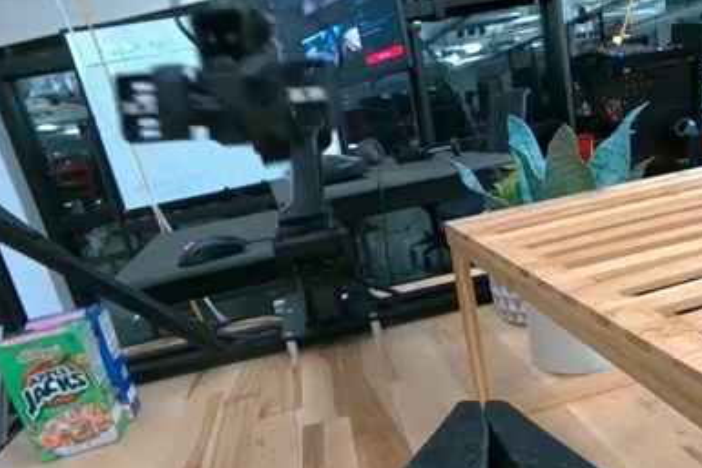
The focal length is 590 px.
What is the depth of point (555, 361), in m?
0.556
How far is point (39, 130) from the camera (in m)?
3.344
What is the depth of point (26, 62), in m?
3.272
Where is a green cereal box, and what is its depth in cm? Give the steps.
Location: (62, 392)
Opposite edges: (37, 331), (85, 449)
Span in pixels = √((85 - 37)² + (449 - 331)²) = 127 px
Actual span ≈ 12.5 cm
Depth = focal length × actual span / span in pixels = 590 × 12.5 / 127 = 58.1 cm
